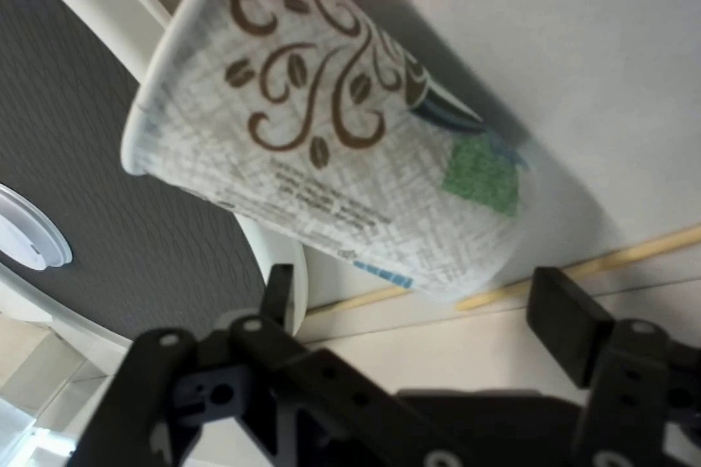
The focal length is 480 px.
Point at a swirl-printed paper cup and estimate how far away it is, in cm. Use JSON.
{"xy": [294, 120], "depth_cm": 12.3}
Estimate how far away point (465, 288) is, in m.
0.155
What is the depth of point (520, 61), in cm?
15.6
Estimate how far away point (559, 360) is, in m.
0.141
